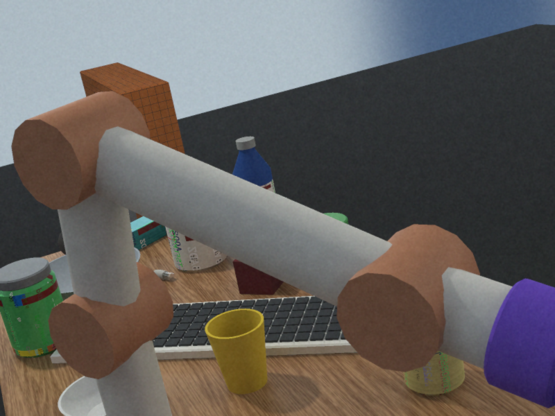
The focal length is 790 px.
- Depth to the cup seen at (240, 350), please. Measure in metres.
- The depth of the cup seen at (240, 350) is 0.863 meters.
- Where along the depth axis is the jar seen at (28, 305), counting from the camera? Measure in metres.
- Relative to the camera, the jar seen at (28, 305) sits at a depth of 1.035 meters.
- Tell me the distance from the viewpoint to the plug seen at (164, 274). Measure in metres.
- The plug seen at (164, 274) lies at roughly 1.228 meters from the camera.
- Looking at this photo, is point (259, 371) or point (365, 273) farther from where the picture was taken?
- Between point (259, 371) and point (365, 273), the more distant from the lens is point (259, 371).
- whether point (152, 353) is farther from the viewer than point (137, 245)
(Y/N)
- N
- point (50, 292) further from lens than point (132, 224)
(Y/N)
- N
- Please report the distance between the lens and point (538, 272). Measure in metres.
- The estimated depth of point (538, 272) from the camera is 2.538 meters.
- Roughly how far is the plug seen at (164, 274) from the jar seen at (28, 305) in the actual scene? Measure in metres.
- A straight line from the plug seen at (164, 274) to the jar seen at (28, 305) would be 0.246 meters long.
